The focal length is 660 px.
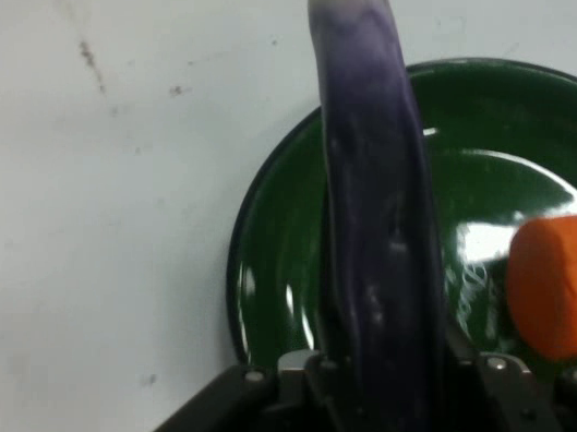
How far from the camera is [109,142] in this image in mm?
364

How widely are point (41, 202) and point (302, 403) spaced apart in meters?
0.263

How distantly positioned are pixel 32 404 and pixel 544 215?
0.865 ft

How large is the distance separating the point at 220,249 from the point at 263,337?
0.195 ft

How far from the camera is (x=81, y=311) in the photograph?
32.9 centimetres

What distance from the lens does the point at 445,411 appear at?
0.149 metres

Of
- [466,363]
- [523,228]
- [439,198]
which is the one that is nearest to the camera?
[466,363]

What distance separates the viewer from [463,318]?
0.313 m

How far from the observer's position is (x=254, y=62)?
37.7 cm

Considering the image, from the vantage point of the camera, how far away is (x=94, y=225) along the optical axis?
0.346 meters

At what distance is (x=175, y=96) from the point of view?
37.2 centimetres

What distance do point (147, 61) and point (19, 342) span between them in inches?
6.70

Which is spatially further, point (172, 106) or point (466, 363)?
point (172, 106)

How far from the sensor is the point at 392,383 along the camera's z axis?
0.493ft

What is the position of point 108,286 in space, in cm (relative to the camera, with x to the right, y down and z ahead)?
(-9.1, 3.6, 33.3)

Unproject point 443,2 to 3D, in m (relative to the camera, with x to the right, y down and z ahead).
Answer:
(0.088, -0.122, 0.383)

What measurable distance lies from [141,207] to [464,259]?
16.7cm

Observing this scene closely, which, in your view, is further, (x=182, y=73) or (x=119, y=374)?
(x=182, y=73)

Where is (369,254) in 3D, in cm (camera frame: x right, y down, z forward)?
(1.9, 0.9, 15.5)

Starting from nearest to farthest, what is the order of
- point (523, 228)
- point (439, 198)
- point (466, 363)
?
point (466, 363)
point (523, 228)
point (439, 198)

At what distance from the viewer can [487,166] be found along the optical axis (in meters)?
0.338

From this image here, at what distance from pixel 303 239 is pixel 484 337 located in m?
0.096

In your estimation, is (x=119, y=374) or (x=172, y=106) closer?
(x=119, y=374)
